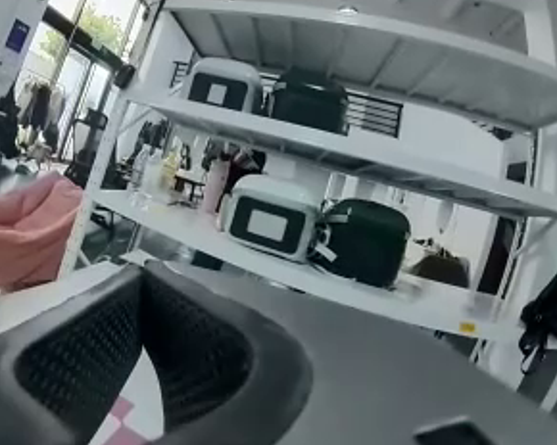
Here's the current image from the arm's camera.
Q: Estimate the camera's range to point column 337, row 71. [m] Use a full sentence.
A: In camera coordinates, point column 337, row 71 has a depth of 1.35 metres.
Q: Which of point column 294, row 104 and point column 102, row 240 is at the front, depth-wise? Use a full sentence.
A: The nearer to the camera, of point column 294, row 104 and point column 102, row 240, is point column 294, row 104.
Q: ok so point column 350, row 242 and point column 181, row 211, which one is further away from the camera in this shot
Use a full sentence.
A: Of point column 350, row 242 and point column 181, row 211, the one with the larger depth is point column 181, row 211.
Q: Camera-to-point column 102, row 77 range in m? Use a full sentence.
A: Point column 102, row 77 appears at a camera distance of 4.44 metres.
